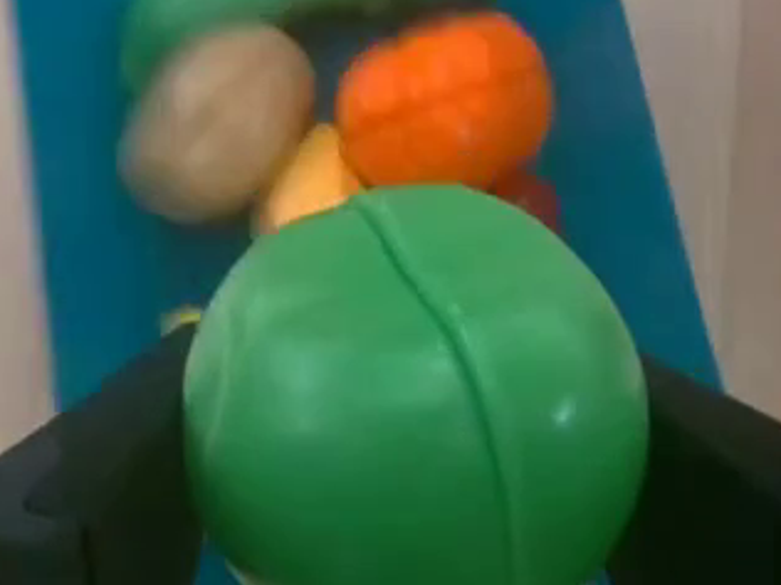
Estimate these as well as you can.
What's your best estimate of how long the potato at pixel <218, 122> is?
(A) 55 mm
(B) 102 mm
A
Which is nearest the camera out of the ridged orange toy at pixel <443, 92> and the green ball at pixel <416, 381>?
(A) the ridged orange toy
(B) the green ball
B
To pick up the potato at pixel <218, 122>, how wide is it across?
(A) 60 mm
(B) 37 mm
B
